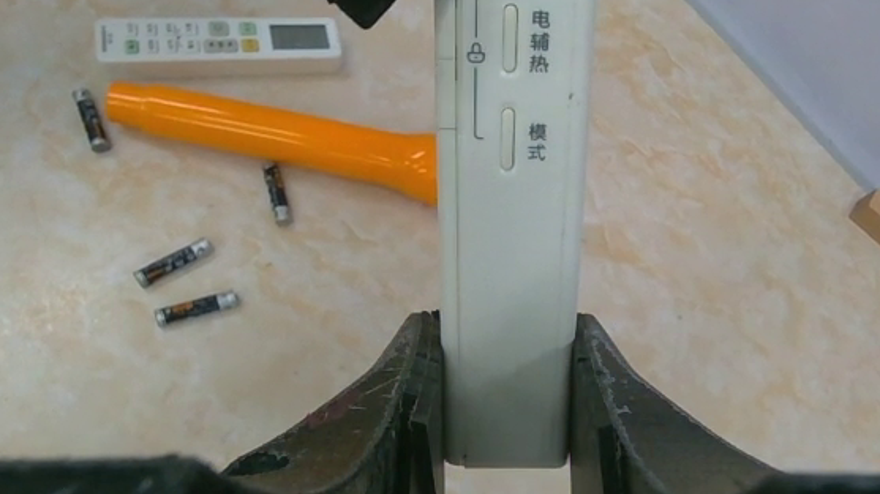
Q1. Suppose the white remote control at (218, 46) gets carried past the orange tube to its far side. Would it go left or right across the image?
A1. right

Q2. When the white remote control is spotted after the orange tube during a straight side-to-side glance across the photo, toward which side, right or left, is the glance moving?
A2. left

